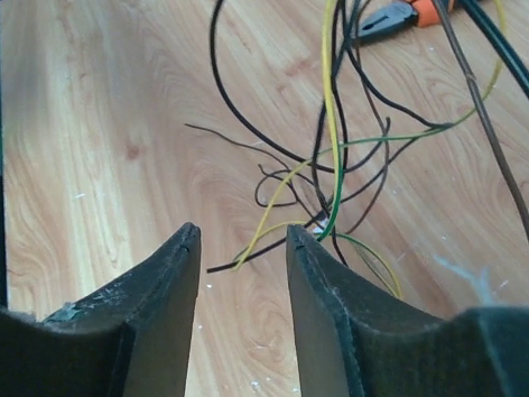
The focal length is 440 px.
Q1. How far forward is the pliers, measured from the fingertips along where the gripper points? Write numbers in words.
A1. Two hundred ninety-seven millimetres

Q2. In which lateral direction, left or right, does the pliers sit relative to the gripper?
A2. Right

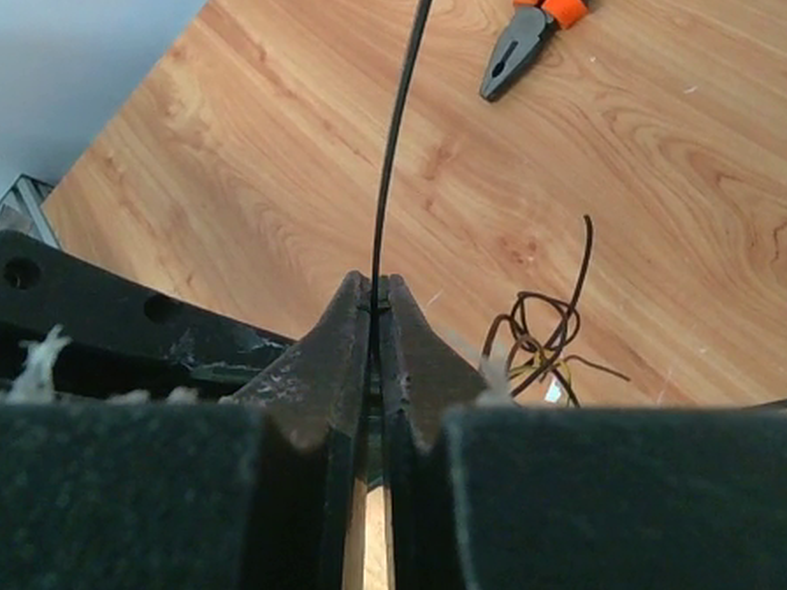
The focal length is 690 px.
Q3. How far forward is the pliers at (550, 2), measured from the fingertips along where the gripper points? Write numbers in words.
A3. Three hundred millimetres

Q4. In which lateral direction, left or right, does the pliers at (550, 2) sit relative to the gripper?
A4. Right

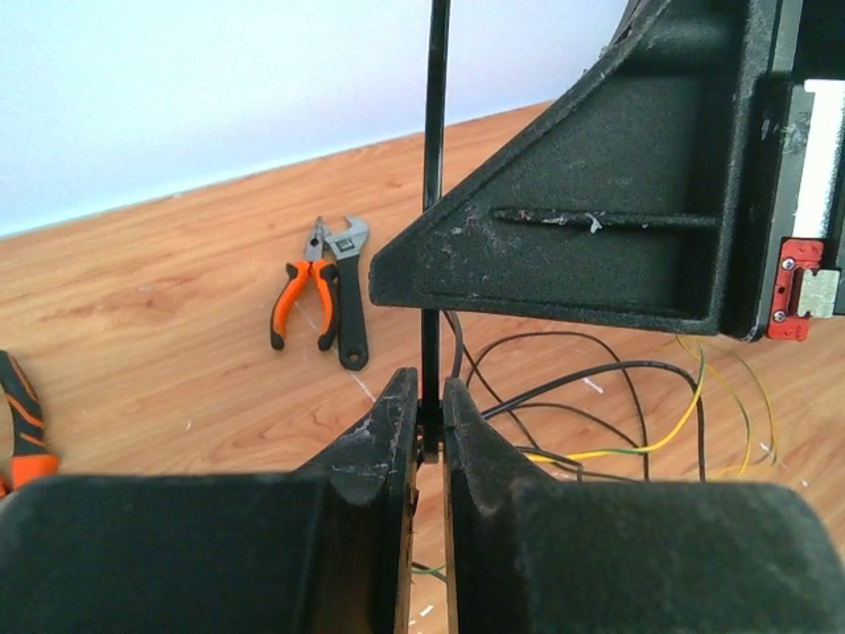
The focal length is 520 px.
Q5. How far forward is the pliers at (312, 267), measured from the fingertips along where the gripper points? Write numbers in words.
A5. Two hundred sixty-five millimetres

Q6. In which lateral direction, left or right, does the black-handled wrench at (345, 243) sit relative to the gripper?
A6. Left

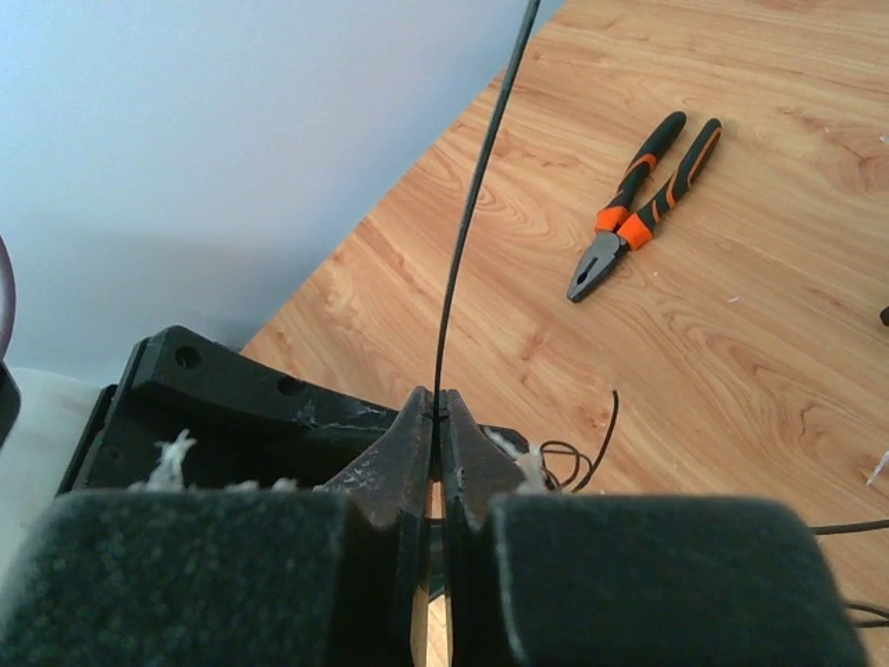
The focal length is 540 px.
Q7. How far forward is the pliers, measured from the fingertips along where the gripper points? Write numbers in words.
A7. Two hundred seventy-eight millimetres

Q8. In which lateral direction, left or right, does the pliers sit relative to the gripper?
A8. Right

